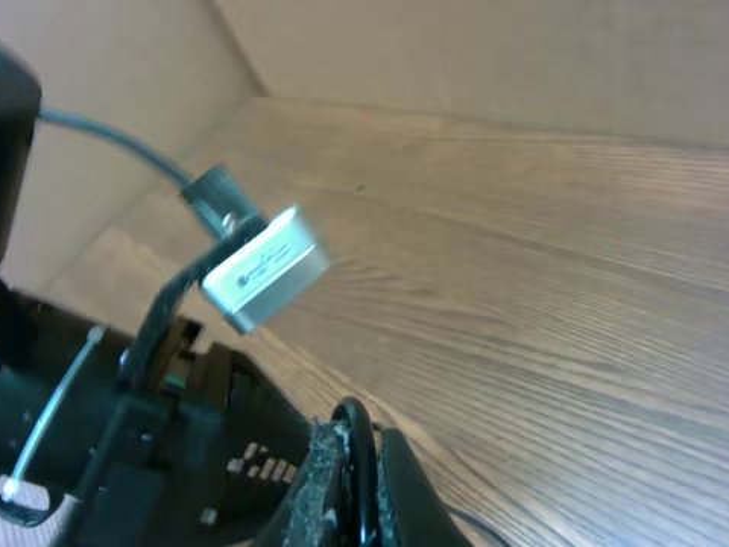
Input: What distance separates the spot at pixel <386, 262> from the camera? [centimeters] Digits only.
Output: 54.9
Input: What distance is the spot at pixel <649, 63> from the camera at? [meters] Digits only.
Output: 0.448
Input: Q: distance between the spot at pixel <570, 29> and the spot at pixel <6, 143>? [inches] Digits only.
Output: 19.7
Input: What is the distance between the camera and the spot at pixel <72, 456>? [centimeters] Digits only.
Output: 15.2
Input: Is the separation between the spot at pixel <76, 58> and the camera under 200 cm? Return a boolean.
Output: True
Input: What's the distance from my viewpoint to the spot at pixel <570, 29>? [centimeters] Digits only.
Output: 47.5
